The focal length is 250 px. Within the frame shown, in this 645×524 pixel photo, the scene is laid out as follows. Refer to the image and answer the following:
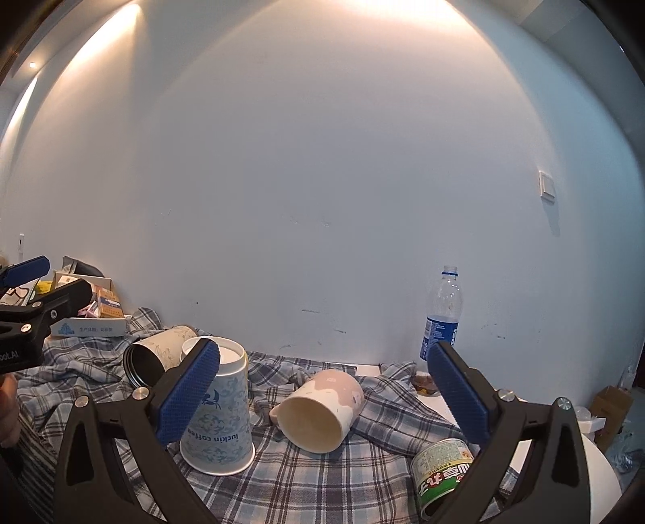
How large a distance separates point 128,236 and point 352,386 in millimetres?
616

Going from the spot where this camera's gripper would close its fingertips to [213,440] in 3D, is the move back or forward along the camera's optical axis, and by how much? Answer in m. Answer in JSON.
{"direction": "forward", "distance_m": 0.036}

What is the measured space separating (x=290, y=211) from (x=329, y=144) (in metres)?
0.173

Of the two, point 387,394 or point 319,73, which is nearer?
point 387,394

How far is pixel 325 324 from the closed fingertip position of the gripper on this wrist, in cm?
39.4

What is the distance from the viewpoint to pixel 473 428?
0.061 meters

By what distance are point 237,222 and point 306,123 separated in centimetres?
26.9

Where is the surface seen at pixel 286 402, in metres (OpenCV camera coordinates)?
(-0.039, 0.147, 0.244)

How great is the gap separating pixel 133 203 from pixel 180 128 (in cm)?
22.6

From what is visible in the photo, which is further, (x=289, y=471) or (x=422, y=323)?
(x=422, y=323)

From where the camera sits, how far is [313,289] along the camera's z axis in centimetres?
50.9

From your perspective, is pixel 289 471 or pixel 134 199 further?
pixel 134 199

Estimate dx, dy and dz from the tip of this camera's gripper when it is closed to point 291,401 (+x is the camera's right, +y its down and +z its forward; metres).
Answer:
(-0.034, 0.109, 0.113)

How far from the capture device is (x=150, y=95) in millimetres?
463

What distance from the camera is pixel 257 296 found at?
0.507 m

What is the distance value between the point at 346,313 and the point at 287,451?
1.061ft

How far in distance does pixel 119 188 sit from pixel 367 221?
2.149 ft

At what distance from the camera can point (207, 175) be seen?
1.602 ft

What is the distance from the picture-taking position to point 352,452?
0.237 m

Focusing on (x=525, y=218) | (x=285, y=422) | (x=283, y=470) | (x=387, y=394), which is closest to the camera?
(x=283, y=470)

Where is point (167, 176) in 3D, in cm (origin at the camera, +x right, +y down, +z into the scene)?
(-37.3, -22.3, 48.4)

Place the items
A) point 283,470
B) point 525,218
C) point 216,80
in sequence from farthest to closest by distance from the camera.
1. point 525,218
2. point 216,80
3. point 283,470

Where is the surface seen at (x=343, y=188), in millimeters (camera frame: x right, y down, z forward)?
(46, -168, 498)

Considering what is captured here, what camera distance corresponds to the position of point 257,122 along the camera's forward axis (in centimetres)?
48.3

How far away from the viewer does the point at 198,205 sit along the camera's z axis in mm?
492

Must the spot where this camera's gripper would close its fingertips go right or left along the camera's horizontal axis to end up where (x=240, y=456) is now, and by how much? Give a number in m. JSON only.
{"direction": "left", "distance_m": 0.081}

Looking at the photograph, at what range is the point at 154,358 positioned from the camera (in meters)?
0.296
